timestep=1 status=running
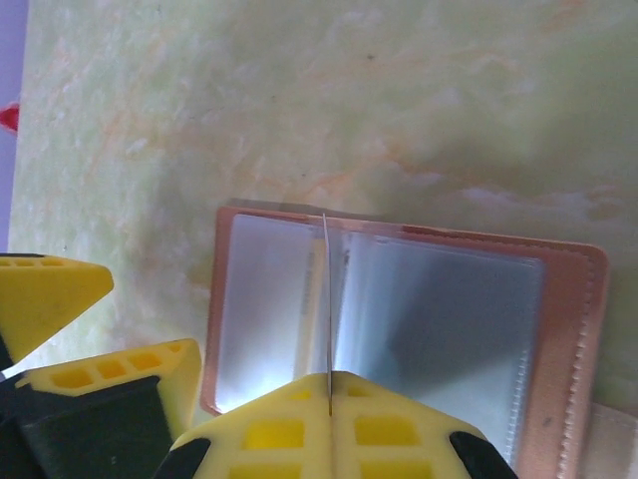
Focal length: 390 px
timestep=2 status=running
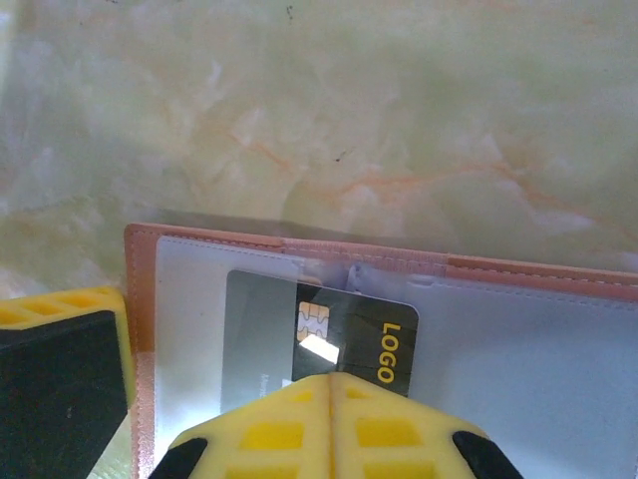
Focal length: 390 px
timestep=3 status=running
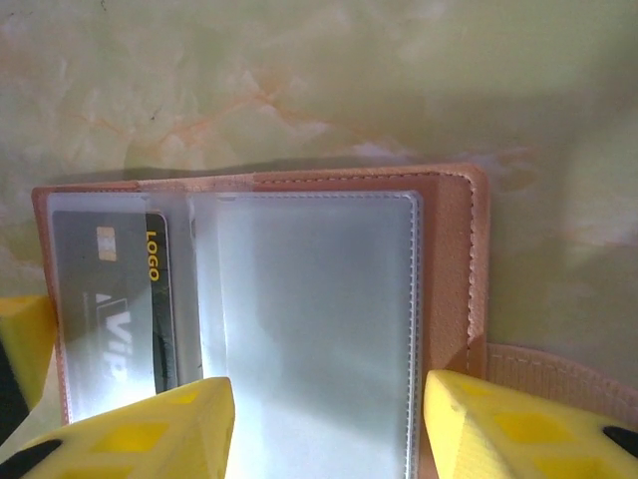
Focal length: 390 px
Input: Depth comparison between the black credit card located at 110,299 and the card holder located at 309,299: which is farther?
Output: black credit card
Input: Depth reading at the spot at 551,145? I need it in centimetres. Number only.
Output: 8.1
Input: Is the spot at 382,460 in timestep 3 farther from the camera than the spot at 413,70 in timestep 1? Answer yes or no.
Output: no
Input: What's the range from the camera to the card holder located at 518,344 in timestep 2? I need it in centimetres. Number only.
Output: 9.2
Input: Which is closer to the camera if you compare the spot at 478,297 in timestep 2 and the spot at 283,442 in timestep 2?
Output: spot at 283,442 in timestep 2
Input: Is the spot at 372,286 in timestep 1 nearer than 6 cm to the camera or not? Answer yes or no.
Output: no
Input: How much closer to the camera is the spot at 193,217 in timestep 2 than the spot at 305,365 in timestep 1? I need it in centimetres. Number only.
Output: 3.8
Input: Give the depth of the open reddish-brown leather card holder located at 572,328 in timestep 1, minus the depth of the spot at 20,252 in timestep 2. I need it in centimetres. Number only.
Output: -5.5
